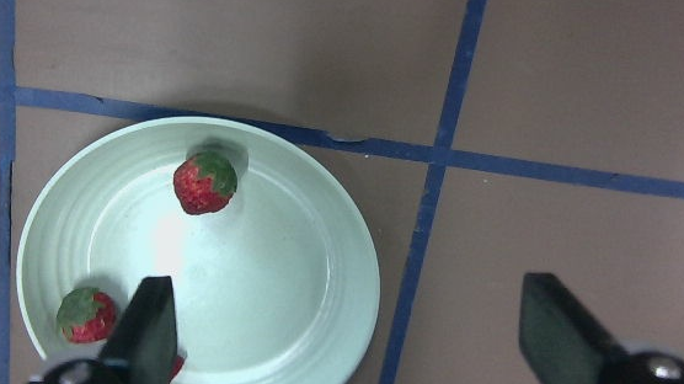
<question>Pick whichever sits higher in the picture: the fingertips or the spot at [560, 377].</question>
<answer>the fingertips</answer>
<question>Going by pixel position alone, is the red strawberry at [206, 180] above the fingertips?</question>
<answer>yes</answer>
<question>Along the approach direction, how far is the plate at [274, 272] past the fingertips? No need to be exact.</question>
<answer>approx. 6 inches</answer>
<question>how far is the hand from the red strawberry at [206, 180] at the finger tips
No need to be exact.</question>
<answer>approx. 6 inches</answer>
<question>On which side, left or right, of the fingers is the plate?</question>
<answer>left</answer>
